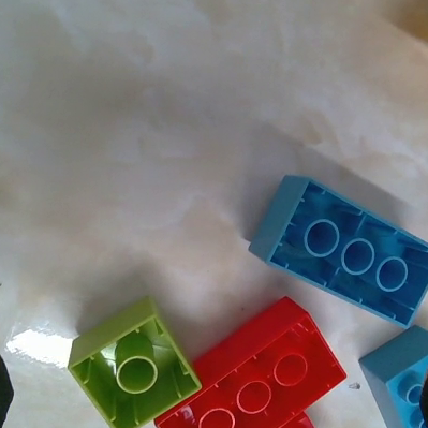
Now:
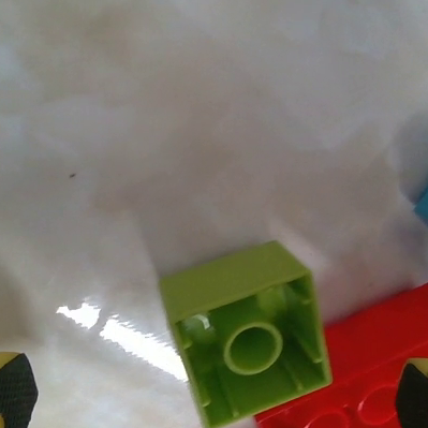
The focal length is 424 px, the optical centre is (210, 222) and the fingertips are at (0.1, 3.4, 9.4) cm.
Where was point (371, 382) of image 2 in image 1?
[242, 380]
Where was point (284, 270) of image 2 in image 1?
[139, 318]
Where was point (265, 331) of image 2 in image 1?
[143, 360]
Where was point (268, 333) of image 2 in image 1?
[145, 361]
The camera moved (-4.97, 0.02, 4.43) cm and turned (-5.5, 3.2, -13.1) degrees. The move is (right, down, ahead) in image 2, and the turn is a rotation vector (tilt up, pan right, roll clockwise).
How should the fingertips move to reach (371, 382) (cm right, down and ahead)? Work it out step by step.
Same point in image 1: (242, 380)
Lens distortion: small
Without the rotation = (242, 380) rotated by (5.5, -3.2, 13.1) degrees = (187, 336)
Parallax in x = 187 - 371 = -184 px
Pixels from centre = 187 - 210 = -23 px
Depth = (focal length * move right - pixels from centre * move ahead) / parallax = (424 * (-4.97) - (-23) * 4.43) / (-184) = (-2107.28 - (-101.89)) / (-184) = -2005.39 / (-184) = 10.9 cm
Right of the camera = (x - centre x) * depth / focal length = (371 - 210) * 10.9 / 424 = 4.1 cm
Down from the camera = (y - centre y) * depth / focal length = (382 - 222) * 10.9 / 424 = 4.1 cm
Offset = (right, down, depth) - fingertips = (4.1, 4.1, 10.9) - (0.1, 3.4, 9.4) = (4.0, 0.7, 1.5) cm
Between the fingers? maybe
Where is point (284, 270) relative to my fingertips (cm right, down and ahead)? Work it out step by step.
Same point in image 1: (139, 318)
Lens distortion: small
Without the rotation = (139, 318) rotated by (5.5, -3.2, 13.1) degrees = (100, 256)
Parallax in x = 100 - 284 = -184 px
Pixels from centre = 100 - 210 = -110 px
Depth = (focal length * move right - pixels from centre * move ahead) / parallax = (424 * (-4.97) - (-110) * 4.43) / (-184) = (-2107.28 - (-487.3)) / (-184) = -1619.98 / (-184) = 8.8 cm
Right of the camera = (x - centre x) * depth / focal length = (284 - 210) * 8.8 / 424 = 1.5 cm
Down from the camera = (y - centre y) * depth / focal length = (270 - 222) * 8.8 / 424 = 1.0 cm
Offset = (right, down, depth) - fingertips = (1.5, 1.0, 8.8) - (0.1, 3.4, 9.4) = (1.4, -2.4, -0.6) cm
Between the fingers? no
